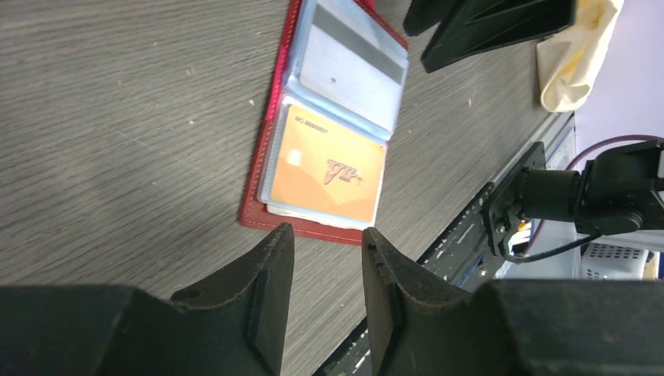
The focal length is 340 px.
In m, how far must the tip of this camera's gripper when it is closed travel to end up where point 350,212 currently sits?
0.073

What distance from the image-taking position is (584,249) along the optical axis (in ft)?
2.375

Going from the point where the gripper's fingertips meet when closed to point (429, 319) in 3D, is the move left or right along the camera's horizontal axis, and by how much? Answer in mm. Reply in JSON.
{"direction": "right", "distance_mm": 16}

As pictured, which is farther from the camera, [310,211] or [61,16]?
[310,211]

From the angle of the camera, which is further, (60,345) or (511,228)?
(511,228)

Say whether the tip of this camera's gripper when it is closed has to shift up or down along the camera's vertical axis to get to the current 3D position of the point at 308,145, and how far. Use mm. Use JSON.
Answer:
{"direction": "up", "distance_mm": 44}

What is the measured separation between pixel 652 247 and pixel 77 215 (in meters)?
0.860

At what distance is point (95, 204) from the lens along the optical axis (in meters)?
0.135

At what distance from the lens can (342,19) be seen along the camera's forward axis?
20.2 cm

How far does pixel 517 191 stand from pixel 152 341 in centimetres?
44.8

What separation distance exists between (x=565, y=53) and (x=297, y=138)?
17.41 inches

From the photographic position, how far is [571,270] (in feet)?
2.207

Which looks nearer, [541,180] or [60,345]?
[60,345]

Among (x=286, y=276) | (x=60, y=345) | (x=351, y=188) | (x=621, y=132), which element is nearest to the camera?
(x=60, y=345)

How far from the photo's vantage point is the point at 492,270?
1.311 feet

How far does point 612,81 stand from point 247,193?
26.72 inches

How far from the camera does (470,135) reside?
1.151ft

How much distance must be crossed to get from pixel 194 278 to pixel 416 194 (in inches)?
7.52

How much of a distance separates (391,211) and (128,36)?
0.657 feet

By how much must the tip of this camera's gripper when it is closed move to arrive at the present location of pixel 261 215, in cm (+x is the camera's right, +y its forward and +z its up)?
(-3.6, 3.4, 0.4)

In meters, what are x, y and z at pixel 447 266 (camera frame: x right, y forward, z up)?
(0.114, 0.334, -0.076)

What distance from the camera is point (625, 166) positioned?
1.112 ft

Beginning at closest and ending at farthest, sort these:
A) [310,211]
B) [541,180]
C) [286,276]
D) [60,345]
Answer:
[60,345], [286,276], [310,211], [541,180]

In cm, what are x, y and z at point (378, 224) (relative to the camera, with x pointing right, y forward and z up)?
(3.5, 25.7, -2.6)

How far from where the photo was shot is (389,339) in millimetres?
74

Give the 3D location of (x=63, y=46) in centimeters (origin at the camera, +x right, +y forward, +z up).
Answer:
(-10.0, 12.5, 5.3)

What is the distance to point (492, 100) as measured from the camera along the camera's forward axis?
38.0 centimetres
